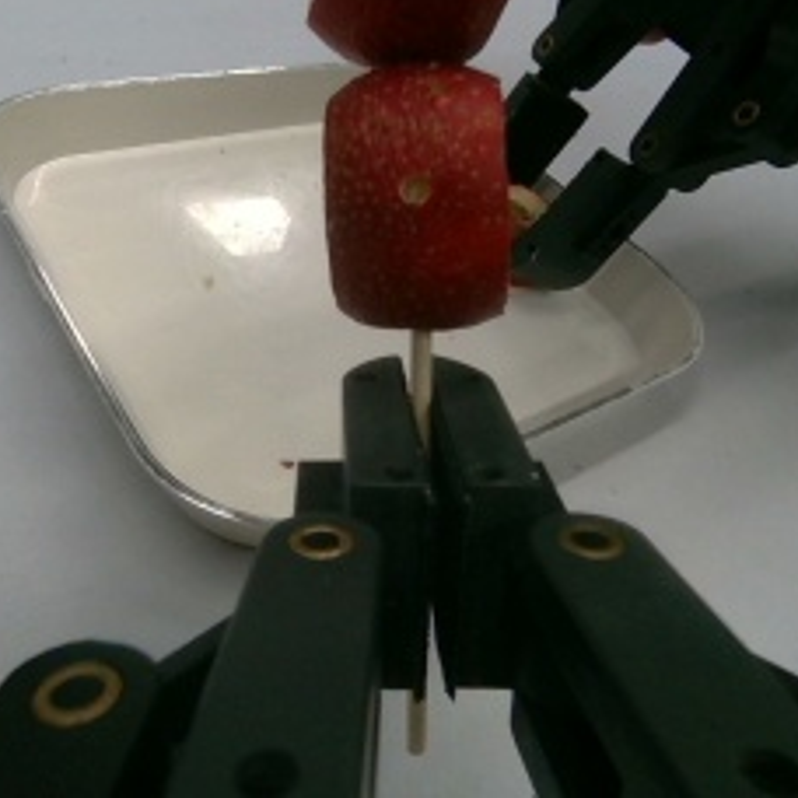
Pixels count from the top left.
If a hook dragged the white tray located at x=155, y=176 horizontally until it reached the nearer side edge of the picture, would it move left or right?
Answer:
Left.
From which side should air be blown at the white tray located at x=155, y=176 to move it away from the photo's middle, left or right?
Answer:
Right.
